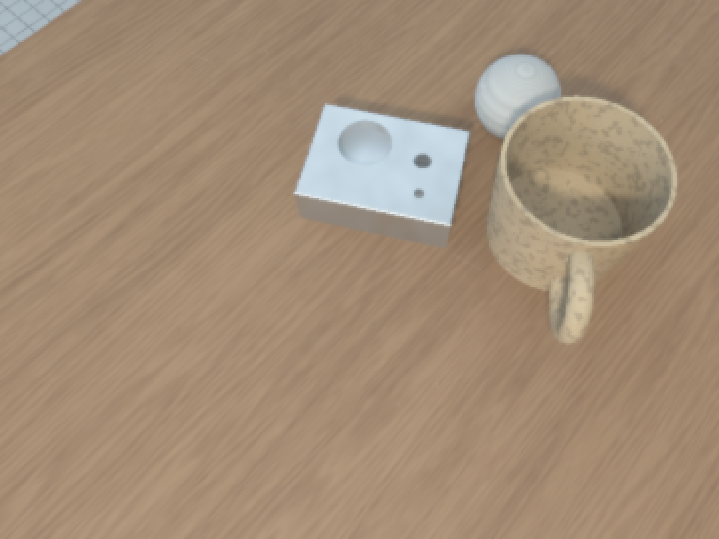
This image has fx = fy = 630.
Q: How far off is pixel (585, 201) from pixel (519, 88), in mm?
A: 65 mm
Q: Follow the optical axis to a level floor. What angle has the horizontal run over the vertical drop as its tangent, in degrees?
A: 23°
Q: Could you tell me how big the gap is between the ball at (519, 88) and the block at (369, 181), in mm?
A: 13 mm
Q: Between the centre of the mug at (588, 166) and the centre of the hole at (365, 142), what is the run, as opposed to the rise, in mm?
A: 100 mm
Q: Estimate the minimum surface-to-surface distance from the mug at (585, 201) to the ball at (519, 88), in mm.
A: 12 mm
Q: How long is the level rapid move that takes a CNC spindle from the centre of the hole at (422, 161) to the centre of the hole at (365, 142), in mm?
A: 30 mm
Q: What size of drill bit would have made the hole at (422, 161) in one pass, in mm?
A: 9 mm
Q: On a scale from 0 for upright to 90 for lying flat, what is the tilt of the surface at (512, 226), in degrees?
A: 3°
